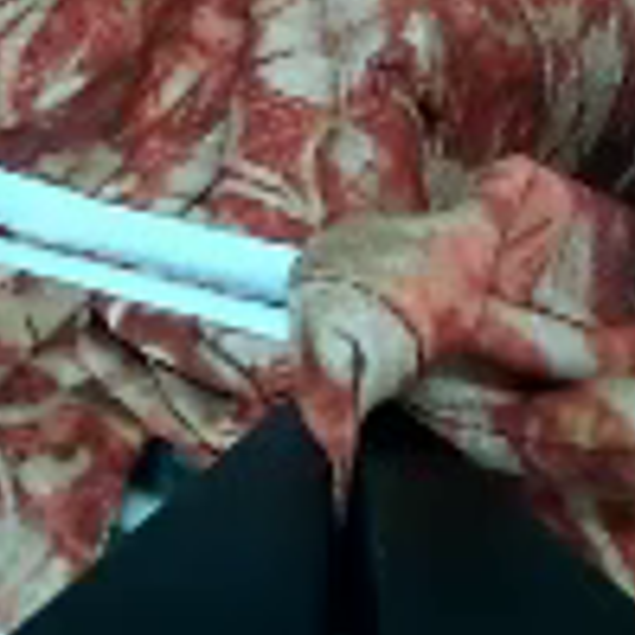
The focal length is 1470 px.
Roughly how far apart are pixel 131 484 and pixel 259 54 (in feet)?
0.56

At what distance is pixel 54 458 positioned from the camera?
0.53 m

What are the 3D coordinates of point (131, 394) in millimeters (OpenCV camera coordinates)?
(-60, 25, 480)

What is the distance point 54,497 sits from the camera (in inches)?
20.85

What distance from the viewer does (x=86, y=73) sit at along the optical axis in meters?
0.47

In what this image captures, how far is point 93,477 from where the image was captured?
0.52 metres

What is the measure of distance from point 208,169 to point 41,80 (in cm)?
6.7

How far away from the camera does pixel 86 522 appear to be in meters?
0.52

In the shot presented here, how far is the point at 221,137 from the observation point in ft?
1.46

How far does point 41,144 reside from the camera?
0.47 metres

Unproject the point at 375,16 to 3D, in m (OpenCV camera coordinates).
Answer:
(0.016, -0.085, 0.410)

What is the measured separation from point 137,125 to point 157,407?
9.0 centimetres

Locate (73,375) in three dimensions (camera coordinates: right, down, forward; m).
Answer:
(-0.084, 0.020, 0.512)

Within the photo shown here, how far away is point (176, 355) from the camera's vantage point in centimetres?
45.7

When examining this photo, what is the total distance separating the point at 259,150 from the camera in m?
0.43
